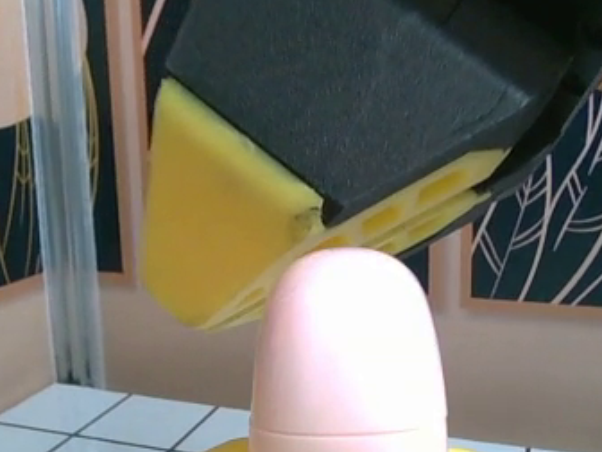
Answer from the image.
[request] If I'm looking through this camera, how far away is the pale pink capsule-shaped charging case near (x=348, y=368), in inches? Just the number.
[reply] 2.6
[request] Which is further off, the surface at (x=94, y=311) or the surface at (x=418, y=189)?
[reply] surface at (x=94, y=311)
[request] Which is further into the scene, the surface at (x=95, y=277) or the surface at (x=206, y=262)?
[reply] surface at (x=95, y=277)
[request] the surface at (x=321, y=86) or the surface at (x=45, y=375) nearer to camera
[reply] surface at (x=321, y=86)
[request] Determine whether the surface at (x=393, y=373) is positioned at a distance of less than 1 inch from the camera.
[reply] no
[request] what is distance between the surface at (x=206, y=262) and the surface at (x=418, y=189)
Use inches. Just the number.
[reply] 1.4
